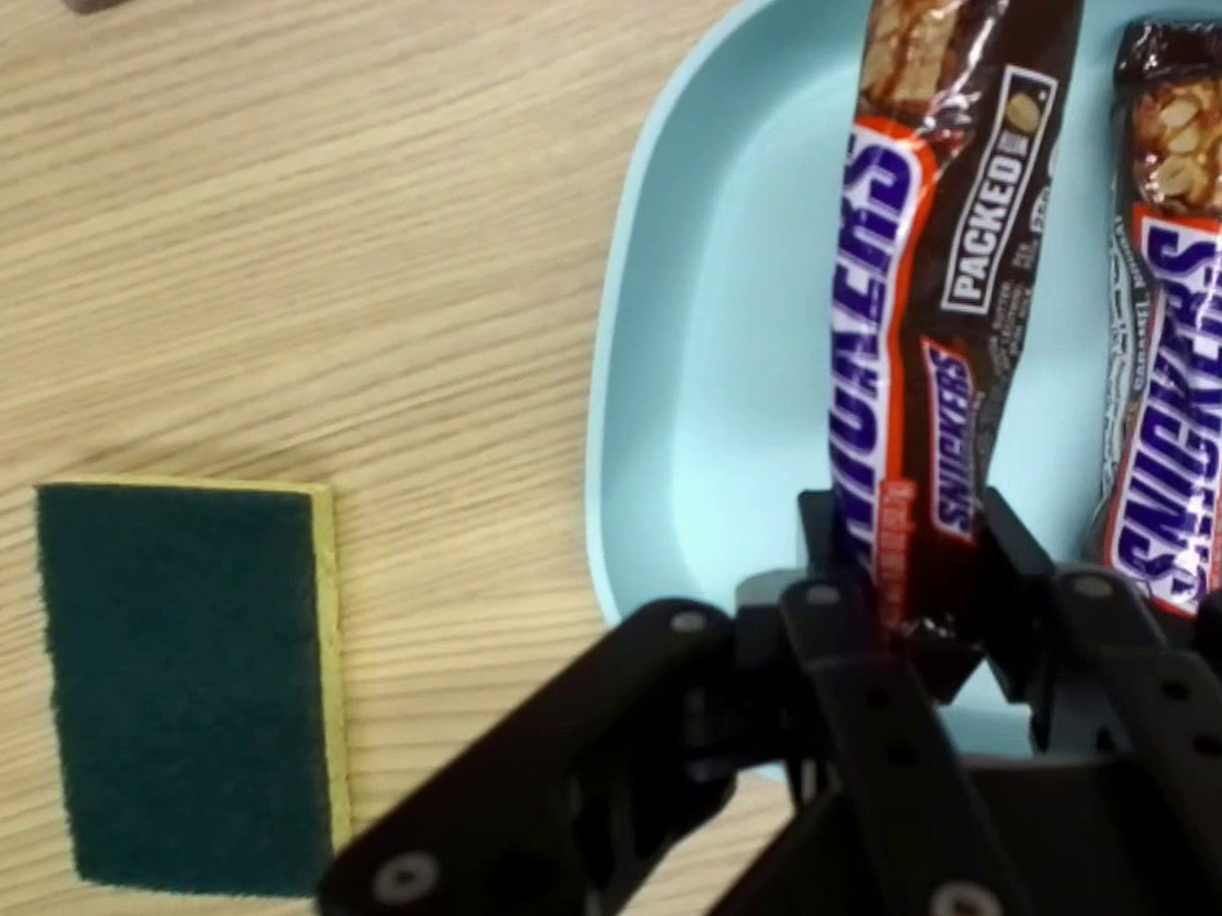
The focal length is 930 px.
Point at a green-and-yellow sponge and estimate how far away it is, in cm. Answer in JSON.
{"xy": [190, 691], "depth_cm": 23.6}
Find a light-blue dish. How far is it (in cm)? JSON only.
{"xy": [751, 344], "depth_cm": 22.6}
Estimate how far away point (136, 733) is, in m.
0.240
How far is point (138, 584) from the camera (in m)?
0.233
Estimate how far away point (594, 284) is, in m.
0.227
